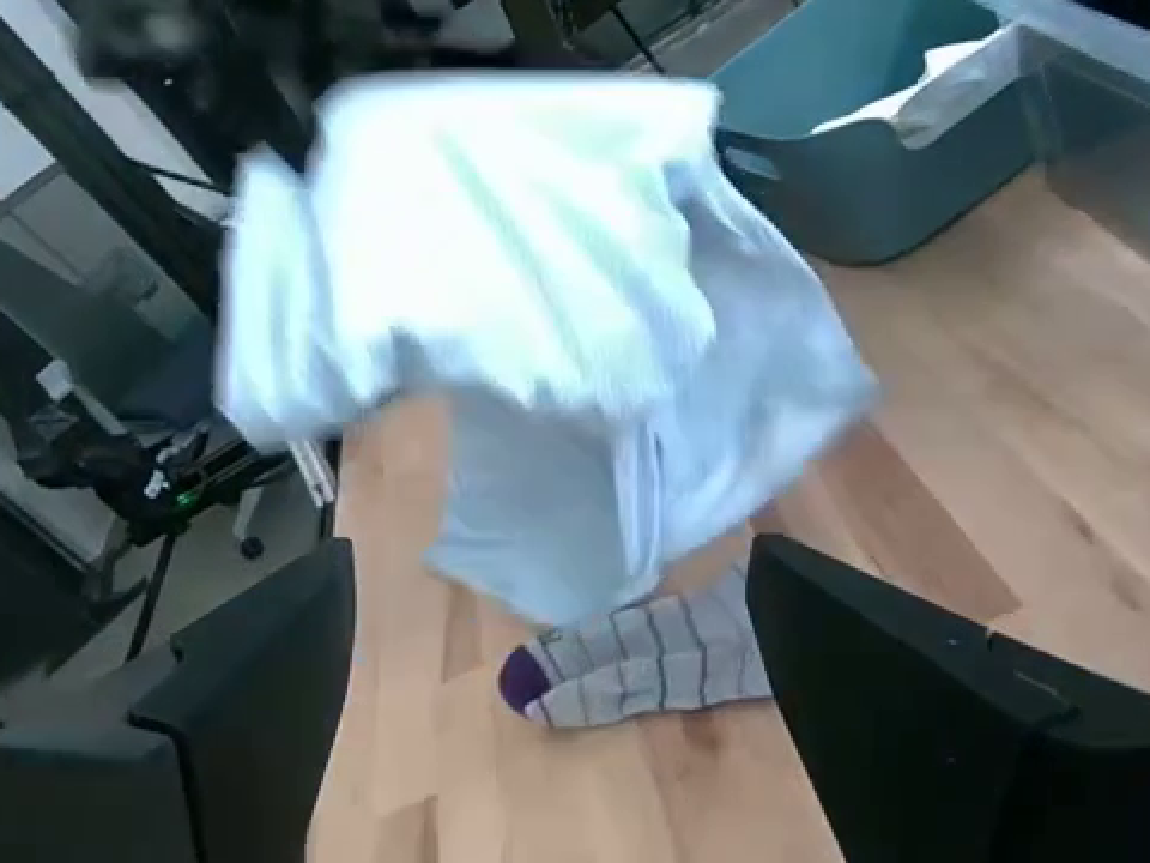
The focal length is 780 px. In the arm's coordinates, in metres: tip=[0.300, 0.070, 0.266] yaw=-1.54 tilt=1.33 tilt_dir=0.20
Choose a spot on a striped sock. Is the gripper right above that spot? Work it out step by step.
Striped sock: at (660, 658)
Spot straight below the gripper: below the image
Error right in the image: about -0.084 m
Error up in the image: about 0.179 m
Image right, in the arm's axes = (cos(yaw), sin(yaw)) = (cos(-1.54), sin(-1.54)) = (0.031, -1.000)
Image up, in the arm's axes = (-sin(yaw), cos(yaw)) = (1.000, 0.031)
Move = error right * image right + error up * image up = -0.084 * (0.031, -1.000) + 0.179 * (1.000, 0.031) = (0.176, 0.090) m
Target = tip + move = (0.300, 0.070) + (0.176, 0.090) = (0.476, 0.160) m
Distance to move = sqrt(0.176^2 + 0.090^2) = 0.198 m
Lined up (within 0.02 m)? 0.198 >= 0.02, so no
